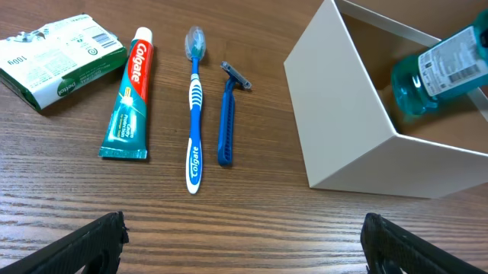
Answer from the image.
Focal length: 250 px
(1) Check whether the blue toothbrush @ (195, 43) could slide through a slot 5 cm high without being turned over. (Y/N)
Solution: Y.
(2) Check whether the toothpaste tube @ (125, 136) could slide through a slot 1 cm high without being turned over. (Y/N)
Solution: N.
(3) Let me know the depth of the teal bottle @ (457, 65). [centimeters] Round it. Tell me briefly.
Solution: Depth: 27 cm.
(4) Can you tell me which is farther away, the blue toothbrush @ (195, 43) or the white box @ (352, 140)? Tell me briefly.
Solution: The blue toothbrush is deeper.
